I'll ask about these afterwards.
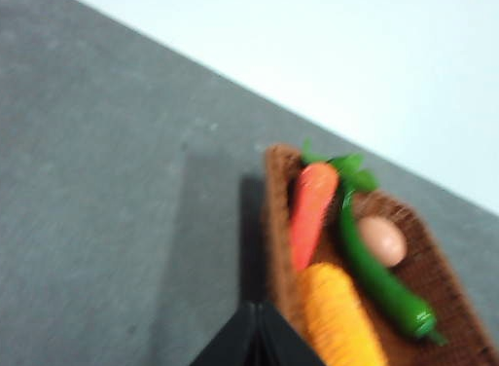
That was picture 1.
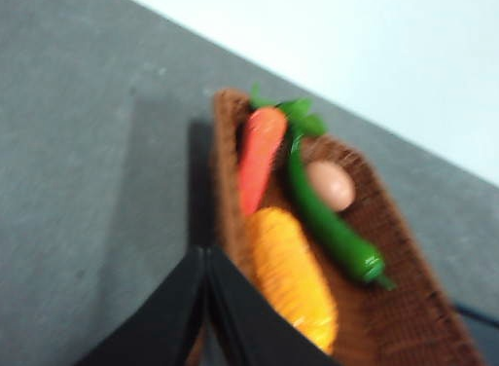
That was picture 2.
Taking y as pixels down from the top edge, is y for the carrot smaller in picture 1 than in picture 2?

no

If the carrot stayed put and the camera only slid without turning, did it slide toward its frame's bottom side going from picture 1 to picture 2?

yes

